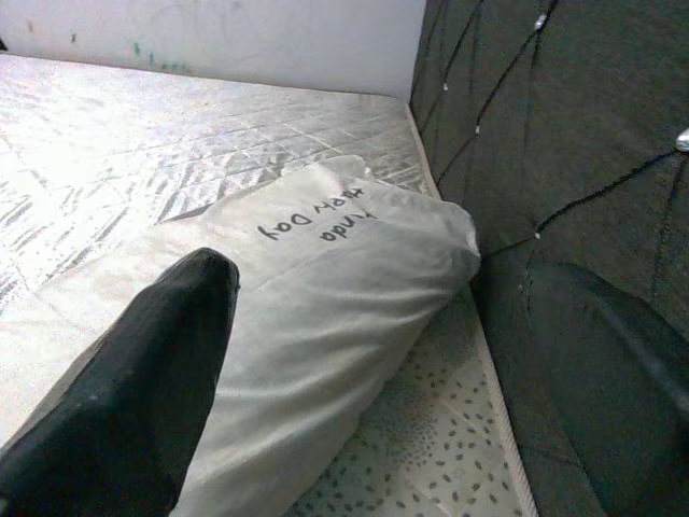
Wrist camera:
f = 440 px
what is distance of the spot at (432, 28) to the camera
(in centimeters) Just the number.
105.2
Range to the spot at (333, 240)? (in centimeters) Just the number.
44.7
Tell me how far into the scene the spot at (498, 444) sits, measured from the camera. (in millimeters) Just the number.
448
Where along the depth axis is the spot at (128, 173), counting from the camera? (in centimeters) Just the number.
82.3
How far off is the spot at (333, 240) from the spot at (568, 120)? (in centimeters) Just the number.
25.1
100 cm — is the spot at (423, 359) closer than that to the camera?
Yes
